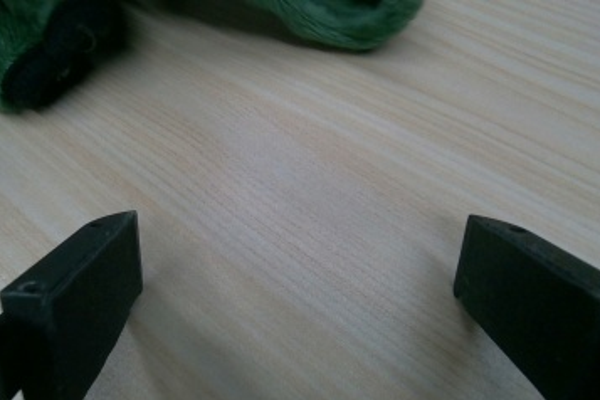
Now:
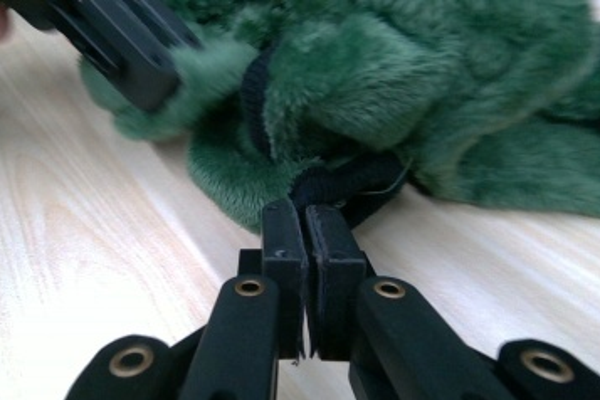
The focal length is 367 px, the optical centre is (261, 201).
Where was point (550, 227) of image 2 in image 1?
[294, 62]
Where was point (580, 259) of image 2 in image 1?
[315, 83]
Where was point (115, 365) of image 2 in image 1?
on the gripper
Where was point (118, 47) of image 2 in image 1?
moved
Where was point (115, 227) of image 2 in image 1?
out of view
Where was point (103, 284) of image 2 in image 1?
out of view
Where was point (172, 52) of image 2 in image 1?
out of view
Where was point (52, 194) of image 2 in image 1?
out of view
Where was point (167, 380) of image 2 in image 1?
on the gripper
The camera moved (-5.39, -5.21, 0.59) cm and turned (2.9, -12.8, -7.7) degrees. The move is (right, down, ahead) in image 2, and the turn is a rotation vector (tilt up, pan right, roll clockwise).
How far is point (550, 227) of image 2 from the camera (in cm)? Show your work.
In image 1: (294, 62)
Lens distortion: small
With the camera's turn undone = (294, 62) rotated by (-2.9, 12.8, 7.7) degrees = (396, 88)
Parallax in x = 396 − 550 = -154 px
Pixels from centre = 396 − 261 = 135 px
Depth = (focal length × move right − pixels from centre × move ahead) ÷ parallax = (367 × (-5.39) − 135 × 0.59) ÷ (-154) = (-1978.13 − 79.65) ÷ (-154) = -2057.78 ÷ (-154) = 13.4 cm
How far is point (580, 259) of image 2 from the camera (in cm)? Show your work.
In image 1: (315, 83)
Lens distortion: small
With the camera's turn undone = (315, 83) rotated by (-2.9, 12.8, 7.7) degrees = (417, 111)
Parallax in x = 417 − 580 = -163 px
Pixels from centre = 417 − 261 = 156 px
Depth = (focal length × move right − pixels from centre × move ahead) ÷ parallax = (367 × (-5.39) − 156 × 0.59) ÷ (-163) = (-1978.13 − 92.04) ÷ (-163) = -2070.17 ÷ (-163) = 12.7 cm
